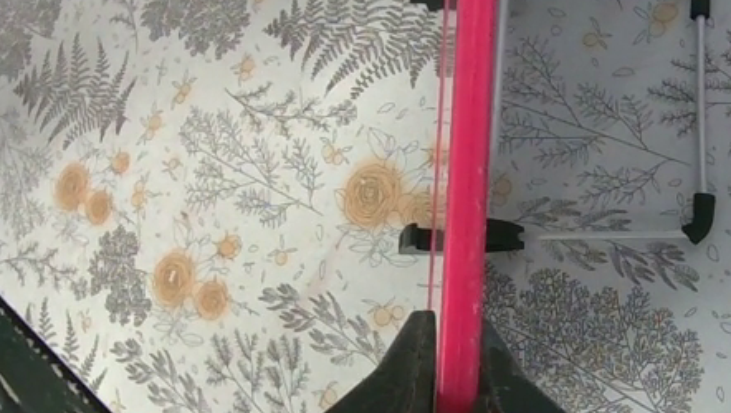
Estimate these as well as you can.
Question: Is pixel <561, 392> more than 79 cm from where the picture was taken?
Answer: no

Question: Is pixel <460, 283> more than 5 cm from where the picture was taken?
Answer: yes

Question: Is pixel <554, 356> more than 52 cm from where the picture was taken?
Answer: no

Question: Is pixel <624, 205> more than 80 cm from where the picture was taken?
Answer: no

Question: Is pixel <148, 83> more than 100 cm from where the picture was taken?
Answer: no

